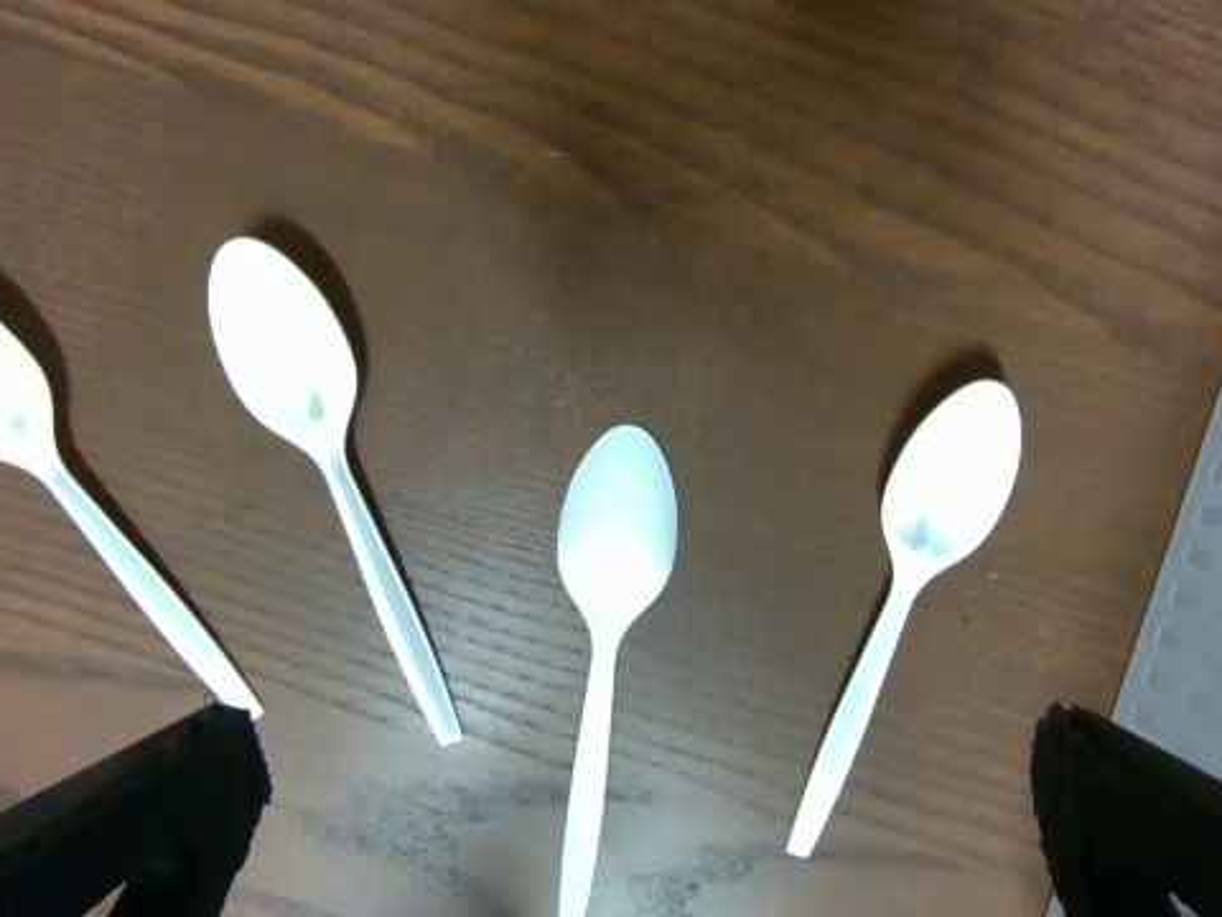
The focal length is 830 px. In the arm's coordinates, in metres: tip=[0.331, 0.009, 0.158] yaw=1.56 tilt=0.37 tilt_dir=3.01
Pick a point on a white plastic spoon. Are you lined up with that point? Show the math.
White plastic spoon: pixel (617, 526)
Going straight down, the gripper lands at: (611, 521)
Offset right in the picture: about 0.002 m
Offset up in the picture: about -0.001 m
Picture right, in the arm's axes = (cos(yaw), sin(yaw)) = (cos(1.56), sin(1.56)) = (0.011, 1.000)
Picture up, in the arm's axes = (-sin(yaw), cos(yaw)) = (-1.000, 0.011)
Move = offset right * picture right + offset up * picture up = 0.002 * (0.011, 1.000) + (-0.001) * (-1.000, 0.011) = (0.001, 0.002) m
Target = tip + move = (0.331, 0.009) + (0.001, 0.002) = (0.332, 0.011) m
Distance to move = sqrt(0.001^2 + 0.002^2) = 0.002 m
Lined up (within 0.02 m)? 0.002 < 0.02, so yes
